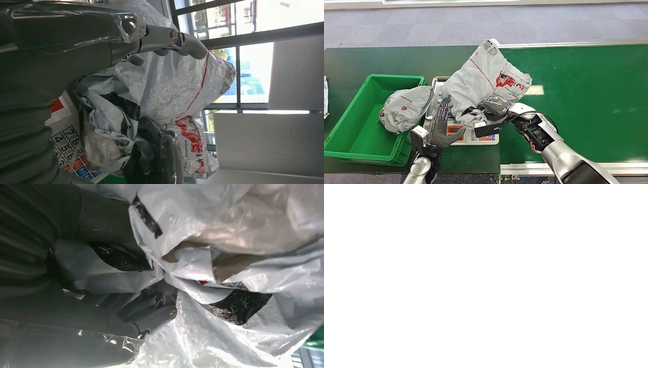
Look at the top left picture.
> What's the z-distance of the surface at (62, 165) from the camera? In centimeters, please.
The depth is 17.9 cm.
